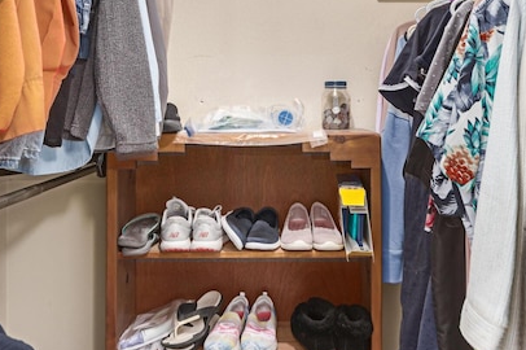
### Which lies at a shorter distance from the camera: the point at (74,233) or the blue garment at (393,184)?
The blue garment at (393,184)

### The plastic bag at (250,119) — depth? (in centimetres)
171 centimeters

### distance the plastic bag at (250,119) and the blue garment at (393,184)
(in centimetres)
44 centimeters

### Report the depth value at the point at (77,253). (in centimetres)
183 centimeters

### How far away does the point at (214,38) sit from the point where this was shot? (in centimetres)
188 centimeters

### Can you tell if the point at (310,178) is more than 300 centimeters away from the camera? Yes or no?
No

